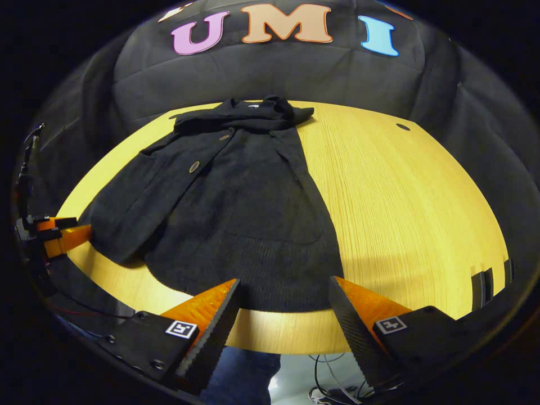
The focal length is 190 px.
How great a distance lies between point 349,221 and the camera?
19.8 cm

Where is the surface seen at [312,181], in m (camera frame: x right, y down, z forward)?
(0.056, -0.032, 0.241)

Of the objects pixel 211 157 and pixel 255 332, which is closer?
pixel 255 332

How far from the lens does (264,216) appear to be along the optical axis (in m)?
0.20

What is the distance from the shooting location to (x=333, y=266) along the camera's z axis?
0.16m

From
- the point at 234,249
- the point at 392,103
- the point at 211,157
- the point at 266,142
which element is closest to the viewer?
the point at 234,249

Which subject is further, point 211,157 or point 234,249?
point 211,157

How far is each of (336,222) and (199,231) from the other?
15.1cm

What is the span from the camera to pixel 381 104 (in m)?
0.57

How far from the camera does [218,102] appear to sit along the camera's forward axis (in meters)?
0.69

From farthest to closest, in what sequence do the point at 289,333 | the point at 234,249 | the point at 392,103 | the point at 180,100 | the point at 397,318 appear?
the point at 180,100, the point at 392,103, the point at 234,249, the point at 289,333, the point at 397,318

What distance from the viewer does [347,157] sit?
296 millimetres

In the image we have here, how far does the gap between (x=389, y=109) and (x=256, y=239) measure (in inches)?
32.13

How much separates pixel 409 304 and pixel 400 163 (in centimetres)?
28.9

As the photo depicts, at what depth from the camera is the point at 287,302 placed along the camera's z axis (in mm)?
137

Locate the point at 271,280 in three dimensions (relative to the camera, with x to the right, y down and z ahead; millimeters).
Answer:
(1, 78, 153)

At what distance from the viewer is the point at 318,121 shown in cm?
42.2

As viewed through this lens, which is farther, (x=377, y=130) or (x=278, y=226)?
(x=377, y=130)

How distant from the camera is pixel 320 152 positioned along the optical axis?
1.002ft

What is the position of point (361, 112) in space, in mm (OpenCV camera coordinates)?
(317, -378, 534)

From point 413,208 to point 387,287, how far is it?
144 mm

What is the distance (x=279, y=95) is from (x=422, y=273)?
2.616ft

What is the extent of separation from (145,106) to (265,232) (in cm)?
93.7
